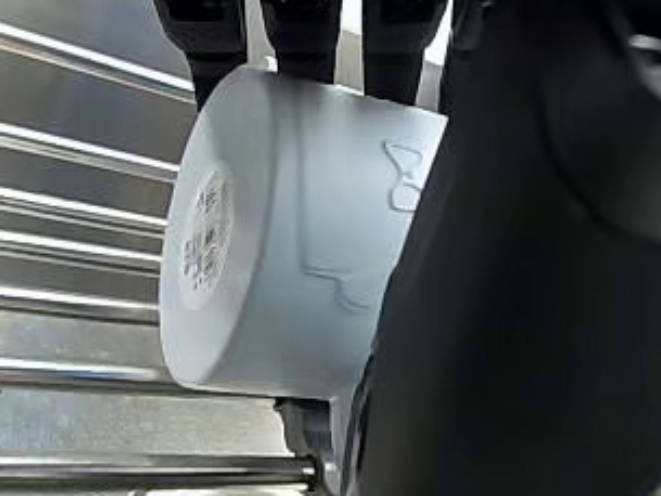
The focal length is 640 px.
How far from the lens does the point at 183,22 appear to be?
12.0 cm

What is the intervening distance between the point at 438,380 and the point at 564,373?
0.037 ft

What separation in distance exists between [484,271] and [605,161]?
14mm

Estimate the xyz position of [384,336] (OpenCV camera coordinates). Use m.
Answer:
(0.006, 0.009, 0.069)

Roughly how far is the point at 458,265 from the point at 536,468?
2.3cm

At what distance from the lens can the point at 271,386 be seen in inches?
4.17

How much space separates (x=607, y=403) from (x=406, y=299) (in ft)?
0.06

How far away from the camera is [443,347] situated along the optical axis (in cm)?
5.9

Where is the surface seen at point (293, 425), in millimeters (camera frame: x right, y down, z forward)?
(-6, 31, 118)

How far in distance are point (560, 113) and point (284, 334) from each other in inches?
2.48

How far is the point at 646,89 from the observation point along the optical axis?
0.04 metres

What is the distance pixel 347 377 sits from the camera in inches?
4.12

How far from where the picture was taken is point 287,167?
0.322ft

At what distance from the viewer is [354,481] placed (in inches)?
3.36

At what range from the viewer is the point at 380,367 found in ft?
0.23

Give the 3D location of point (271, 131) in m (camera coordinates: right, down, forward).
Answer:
(-0.009, -0.019, 0.101)

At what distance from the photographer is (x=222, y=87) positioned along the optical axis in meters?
0.12
